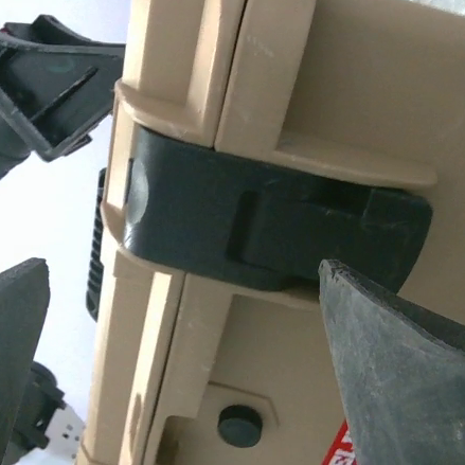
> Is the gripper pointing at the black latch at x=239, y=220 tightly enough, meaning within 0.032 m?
yes
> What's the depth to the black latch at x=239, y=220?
approximately 0.164 m
